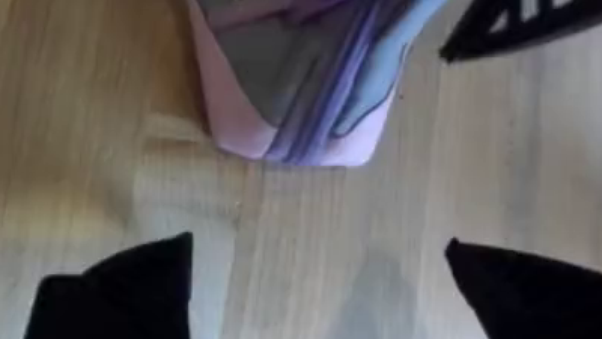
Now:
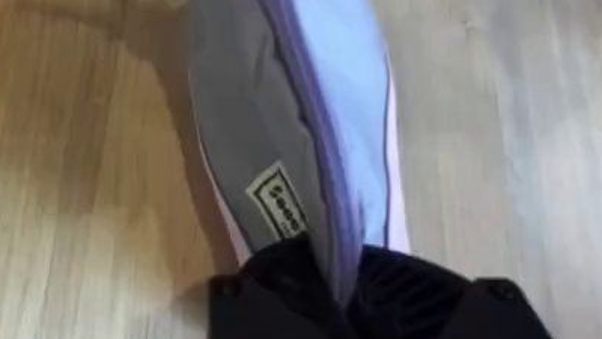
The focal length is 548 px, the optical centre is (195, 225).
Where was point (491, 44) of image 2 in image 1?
out of view
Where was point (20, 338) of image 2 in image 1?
out of view
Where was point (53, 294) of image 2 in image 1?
[19, 12]
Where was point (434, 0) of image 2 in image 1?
out of view
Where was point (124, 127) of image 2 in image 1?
out of view
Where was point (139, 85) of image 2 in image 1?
out of view
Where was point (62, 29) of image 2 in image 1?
out of view
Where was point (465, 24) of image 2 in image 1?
out of view
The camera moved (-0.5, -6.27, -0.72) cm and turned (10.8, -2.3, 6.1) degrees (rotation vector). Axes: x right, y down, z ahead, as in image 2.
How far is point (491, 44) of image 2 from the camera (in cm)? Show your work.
In image 1: out of view, so can't triangulate
Depth ≈ 35.0 cm
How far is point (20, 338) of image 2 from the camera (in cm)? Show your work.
In image 1: out of view, so can't triangulate
Depth ≈ 22.3 cm
